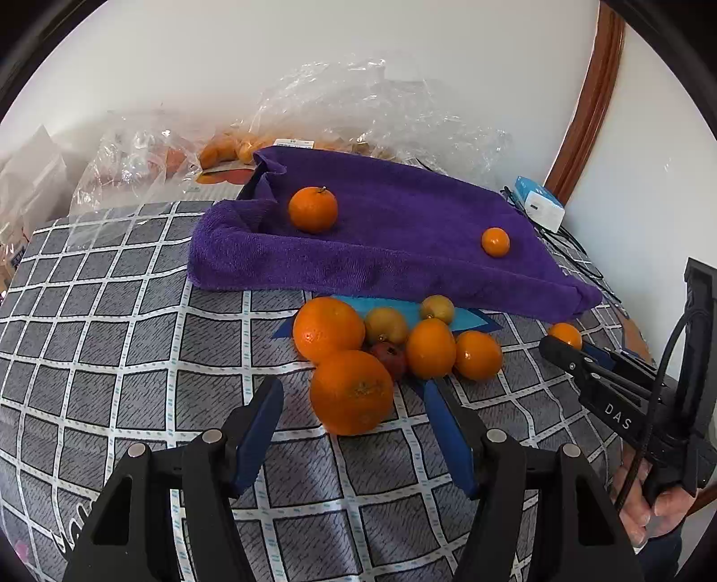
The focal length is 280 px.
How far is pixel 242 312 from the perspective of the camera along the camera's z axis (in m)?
0.164

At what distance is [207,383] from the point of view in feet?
0.416

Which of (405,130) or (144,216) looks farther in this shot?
(405,130)

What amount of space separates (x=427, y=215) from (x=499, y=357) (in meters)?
0.198

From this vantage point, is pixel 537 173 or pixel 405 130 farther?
pixel 537 173

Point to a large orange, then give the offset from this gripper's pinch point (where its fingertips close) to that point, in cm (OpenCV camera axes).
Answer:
[352, 392], offset (-0.1, 0.0, -1.8)

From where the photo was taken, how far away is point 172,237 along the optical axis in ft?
0.624

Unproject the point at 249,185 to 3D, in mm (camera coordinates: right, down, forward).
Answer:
(-91, -110, 210)

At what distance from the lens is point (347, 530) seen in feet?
0.304

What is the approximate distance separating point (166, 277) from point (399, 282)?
0.547 feet

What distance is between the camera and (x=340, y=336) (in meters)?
0.140

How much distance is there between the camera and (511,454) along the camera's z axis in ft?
0.201

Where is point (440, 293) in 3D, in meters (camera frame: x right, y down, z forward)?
(0.063, -0.013, 0.197)

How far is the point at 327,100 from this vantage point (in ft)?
1.056

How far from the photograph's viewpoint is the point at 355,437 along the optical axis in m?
0.128

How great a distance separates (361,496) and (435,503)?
40 mm

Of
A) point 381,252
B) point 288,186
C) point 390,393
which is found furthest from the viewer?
point 288,186

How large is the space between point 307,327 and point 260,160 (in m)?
0.230
